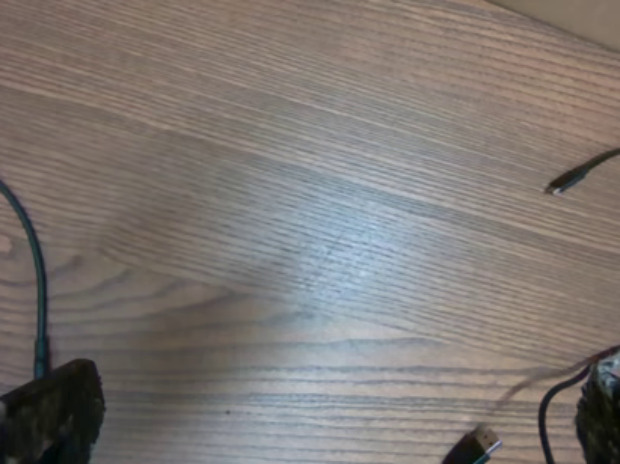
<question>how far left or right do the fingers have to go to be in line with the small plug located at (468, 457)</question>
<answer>Right by 83 mm.</answer>
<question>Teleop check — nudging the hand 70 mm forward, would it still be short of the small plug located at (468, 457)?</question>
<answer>Yes.</answer>
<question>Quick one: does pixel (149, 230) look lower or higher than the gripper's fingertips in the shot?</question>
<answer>Higher.</answer>
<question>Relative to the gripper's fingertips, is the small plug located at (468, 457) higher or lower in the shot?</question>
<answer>Lower.</answer>
